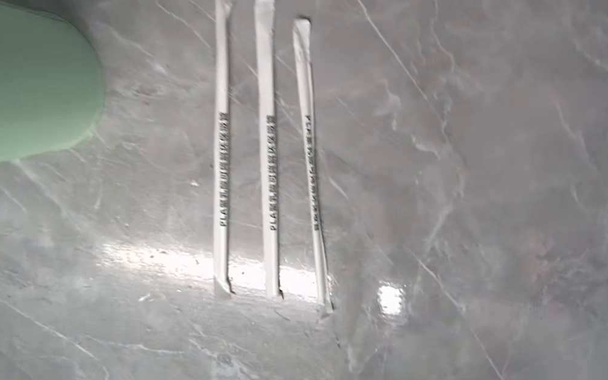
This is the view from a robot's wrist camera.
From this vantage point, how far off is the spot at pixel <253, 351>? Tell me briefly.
Looks like 37.8 centimetres.
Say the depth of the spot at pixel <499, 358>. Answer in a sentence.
Its depth is about 36.2 centimetres.
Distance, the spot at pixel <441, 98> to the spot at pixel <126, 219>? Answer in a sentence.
I get 28.3 centimetres.
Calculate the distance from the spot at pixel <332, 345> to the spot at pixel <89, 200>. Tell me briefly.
Approximately 25.0 centimetres.
